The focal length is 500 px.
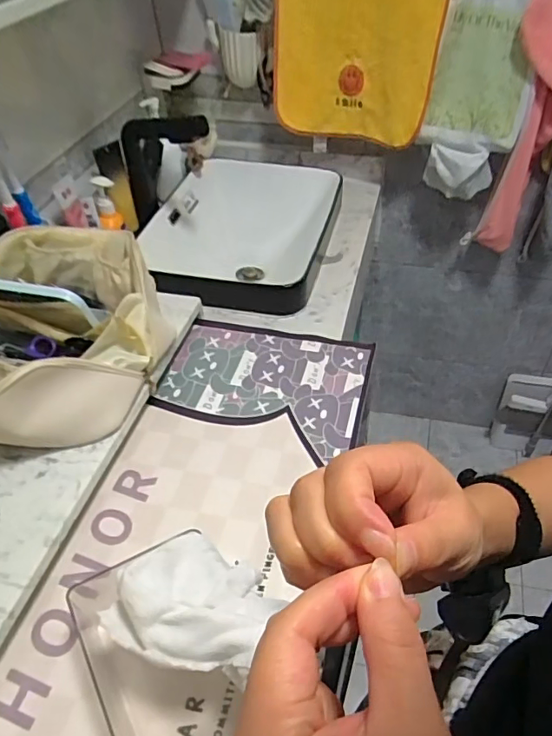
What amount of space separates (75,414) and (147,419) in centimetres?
10.0

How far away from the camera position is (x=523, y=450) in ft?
4.332

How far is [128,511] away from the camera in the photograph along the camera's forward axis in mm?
534

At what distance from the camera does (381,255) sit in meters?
1.243

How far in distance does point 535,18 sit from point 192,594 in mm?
954

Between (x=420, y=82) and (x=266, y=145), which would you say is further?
(x=266, y=145)

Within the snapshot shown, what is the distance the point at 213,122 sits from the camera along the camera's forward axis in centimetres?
116.3

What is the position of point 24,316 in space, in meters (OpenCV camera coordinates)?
(-0.274, -0.043, 0.620)

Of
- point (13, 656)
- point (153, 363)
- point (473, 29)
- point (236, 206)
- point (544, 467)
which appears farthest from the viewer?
point (236, 206)

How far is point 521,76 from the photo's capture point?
90.9 centimetres

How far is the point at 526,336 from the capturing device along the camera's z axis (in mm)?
1236

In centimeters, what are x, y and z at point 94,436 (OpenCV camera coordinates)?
(-19.2, 8.2, 55.7)

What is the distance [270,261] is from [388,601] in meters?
0.987

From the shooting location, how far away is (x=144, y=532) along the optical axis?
513 mm

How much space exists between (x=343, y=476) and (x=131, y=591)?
265 millimetres

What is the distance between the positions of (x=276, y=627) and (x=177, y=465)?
454mm

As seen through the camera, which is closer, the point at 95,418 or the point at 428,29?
the point at 95,418

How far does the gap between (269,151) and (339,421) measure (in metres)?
0.731

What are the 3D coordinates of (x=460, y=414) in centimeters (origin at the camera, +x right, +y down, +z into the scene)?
(54.7, 15.0, 142.9)

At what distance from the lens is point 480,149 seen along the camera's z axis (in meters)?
0.979

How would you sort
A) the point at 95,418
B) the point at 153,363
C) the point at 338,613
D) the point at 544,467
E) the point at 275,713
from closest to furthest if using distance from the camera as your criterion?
the point at 275,713 → the point at 338,613 → the point at 544,467 → the point at 95,418 → the point at 153,363

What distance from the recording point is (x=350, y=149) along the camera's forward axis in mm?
1107
